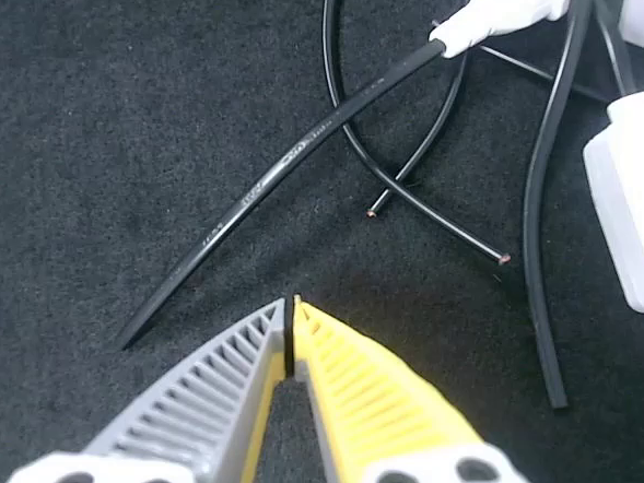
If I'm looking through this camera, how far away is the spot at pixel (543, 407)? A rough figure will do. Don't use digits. Five inches
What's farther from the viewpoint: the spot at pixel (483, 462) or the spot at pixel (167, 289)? The spot at pixel (167, 289)
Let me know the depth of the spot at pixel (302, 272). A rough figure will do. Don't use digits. Six inches
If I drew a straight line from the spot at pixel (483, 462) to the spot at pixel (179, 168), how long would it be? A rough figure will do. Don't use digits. Five inches
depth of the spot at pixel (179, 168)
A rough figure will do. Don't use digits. Six inches
